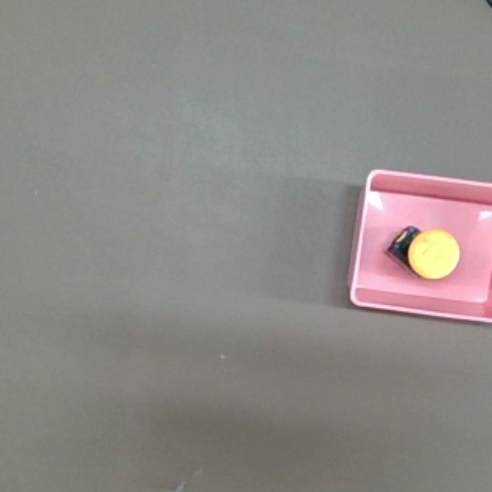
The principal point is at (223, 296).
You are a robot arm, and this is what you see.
### Report the vector from the camera to the yellow button as three numbers in millimeters, with axes x right, y down, z forward.
(162, -32, 468)

